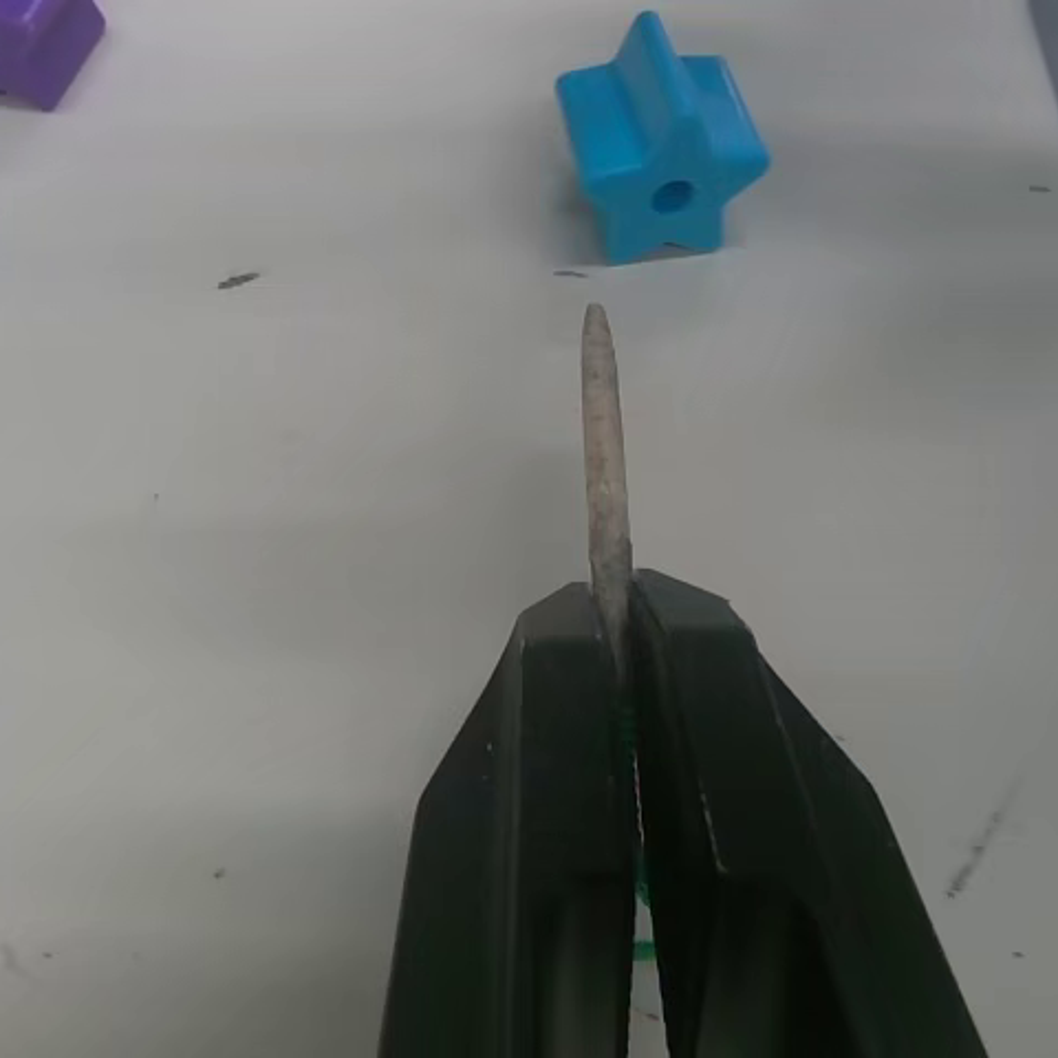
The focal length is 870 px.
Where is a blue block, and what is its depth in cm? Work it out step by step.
Position in the image: (660, 135)
Opposite edges: (577, 169), (743, 106)
Size in pixels = sqrt((743 - 577)**2 + (169 - 106)**2) = 178 px
Real size ~ 3.1 cm
Distance from the camera = focal length * real size / size in pixels = 870 * 3.1 / 178 = 15.2 cm
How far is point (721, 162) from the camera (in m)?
0.145
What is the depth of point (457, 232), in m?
0.172
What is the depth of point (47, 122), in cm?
19.1
